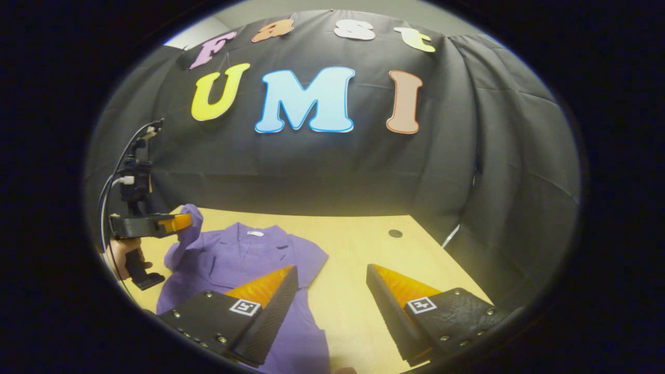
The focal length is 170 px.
camera to the tabletop near (363, 249) distance pls
Give it in cm. Round it. Say it as you would aloud.
Answer: forty-six centimetres
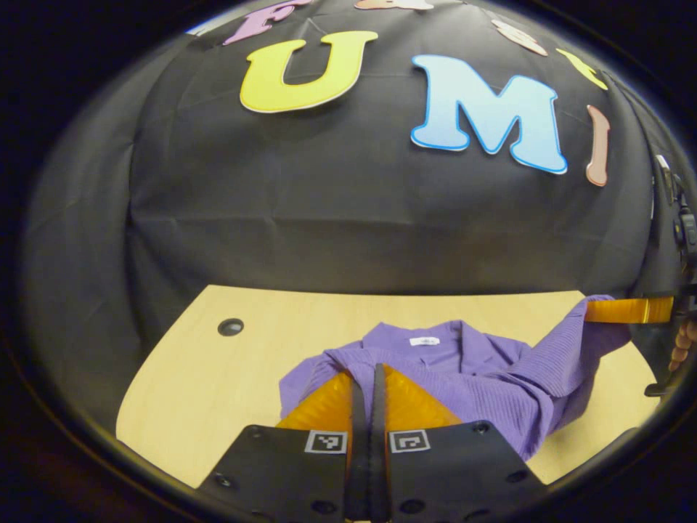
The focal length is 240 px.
camera to pixel (557, 301) distance pls
Give it in cm. Round it. Say it as you would aloud.
Answer: forty-eight centimetres
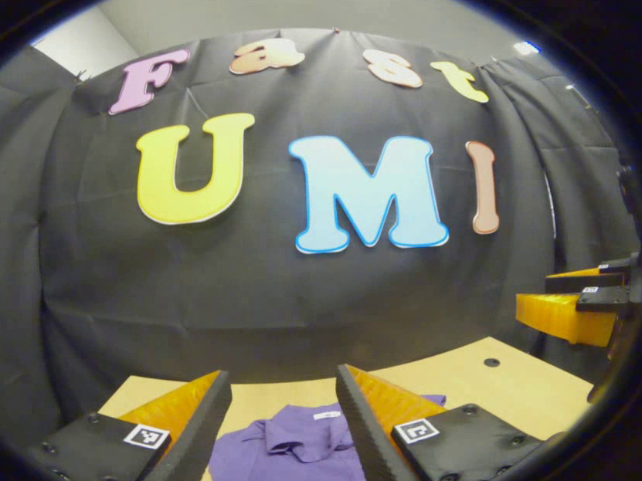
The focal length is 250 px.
camera to pixel (460, 157) distance pls
Give it in cm. Round it. Say it as you would aloud.
Answer: sixty-two centimetres
